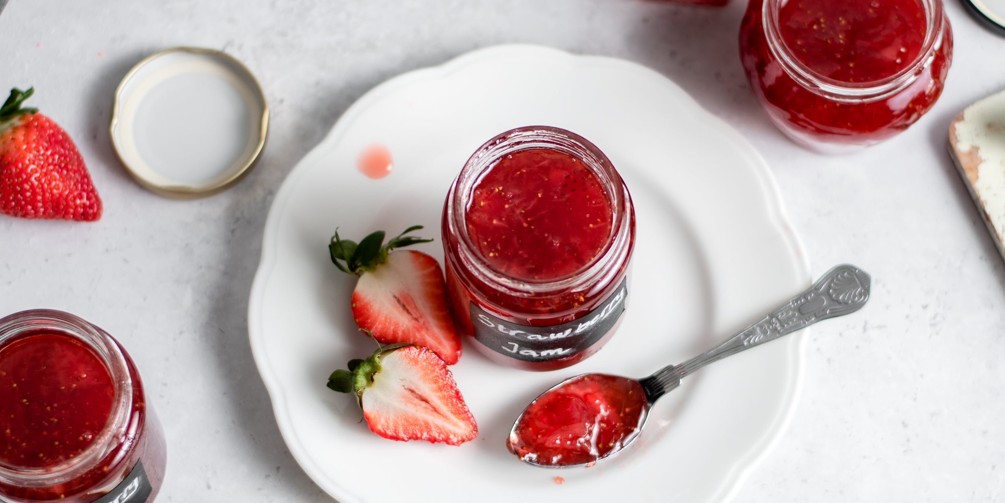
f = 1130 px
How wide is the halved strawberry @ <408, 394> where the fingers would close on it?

Approximately 1.3 in.

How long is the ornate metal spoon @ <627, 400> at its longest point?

Probably 5.6 in.

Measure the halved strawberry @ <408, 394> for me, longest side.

Best guess, 2.1 in.

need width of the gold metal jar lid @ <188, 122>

Around 2.3 in across.

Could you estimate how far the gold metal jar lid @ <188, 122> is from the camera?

17.5 in from the camera.

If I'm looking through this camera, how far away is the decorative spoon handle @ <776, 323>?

That's 16.1 in.

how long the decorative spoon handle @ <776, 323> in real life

Probably 3.6 in.

